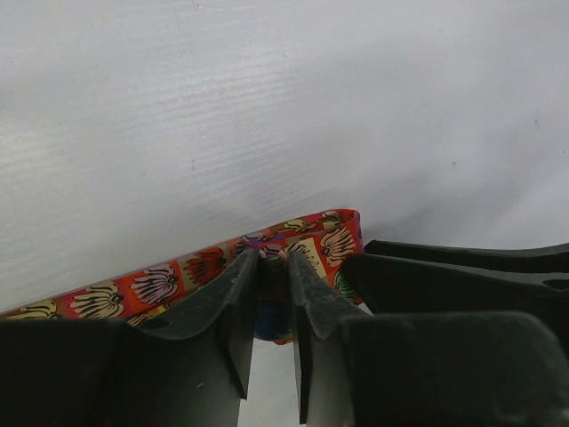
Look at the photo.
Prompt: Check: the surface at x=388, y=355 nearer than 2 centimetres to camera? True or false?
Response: false

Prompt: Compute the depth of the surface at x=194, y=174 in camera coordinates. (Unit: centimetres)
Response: Its depth is about 15.4 centimetres.

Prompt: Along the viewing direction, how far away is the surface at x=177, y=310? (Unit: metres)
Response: 0.085 metres or so.

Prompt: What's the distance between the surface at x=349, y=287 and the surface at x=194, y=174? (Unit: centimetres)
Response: Approximately 8.9 centimetres.

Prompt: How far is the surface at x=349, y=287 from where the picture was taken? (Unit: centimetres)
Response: Roughly 16.6 centimetres from the viewpoint.

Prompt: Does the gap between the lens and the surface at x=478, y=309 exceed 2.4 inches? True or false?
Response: true

